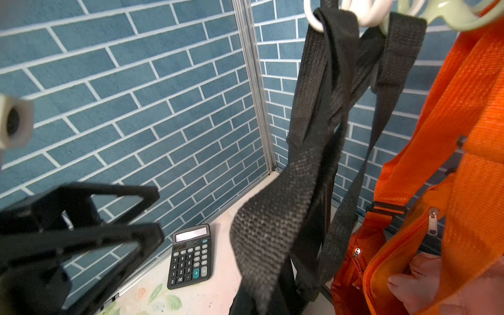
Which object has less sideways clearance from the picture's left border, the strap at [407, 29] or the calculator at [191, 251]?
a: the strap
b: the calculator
b: the calculator
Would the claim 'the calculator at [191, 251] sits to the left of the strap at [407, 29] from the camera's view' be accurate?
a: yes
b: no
a: yes
